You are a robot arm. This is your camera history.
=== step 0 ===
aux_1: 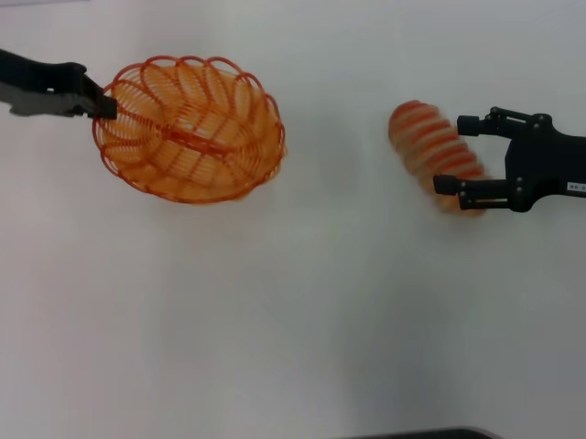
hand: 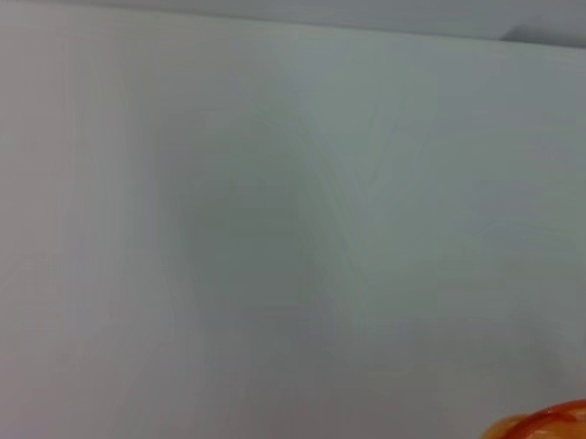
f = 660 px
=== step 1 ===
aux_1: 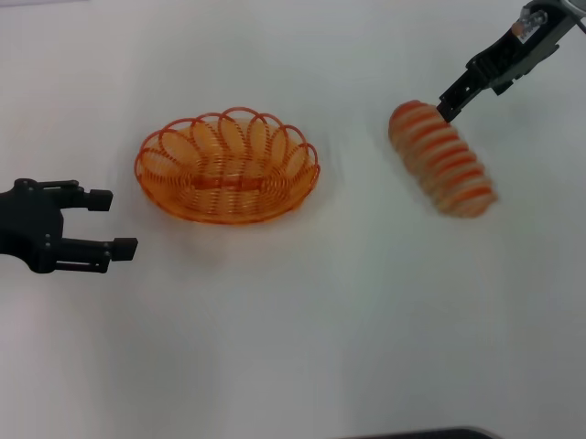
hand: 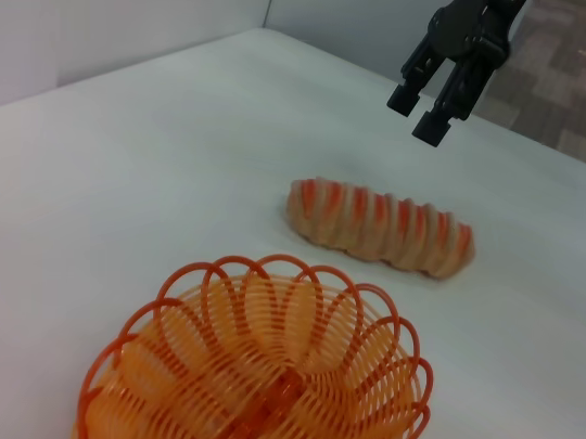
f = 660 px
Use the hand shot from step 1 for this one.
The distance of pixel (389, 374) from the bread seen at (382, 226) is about 14.4 centimeters.
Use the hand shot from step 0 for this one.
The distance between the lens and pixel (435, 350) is 34.1 centimeters.
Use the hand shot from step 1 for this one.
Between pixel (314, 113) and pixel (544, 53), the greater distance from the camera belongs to pixel (544, 53).
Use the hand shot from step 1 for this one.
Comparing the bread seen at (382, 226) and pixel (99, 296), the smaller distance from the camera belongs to pixel (99, 296).
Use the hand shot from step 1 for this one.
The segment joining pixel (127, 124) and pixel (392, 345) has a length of 31.0 centimeters.
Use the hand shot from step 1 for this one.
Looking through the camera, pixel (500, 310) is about 46.3 centimeters away.
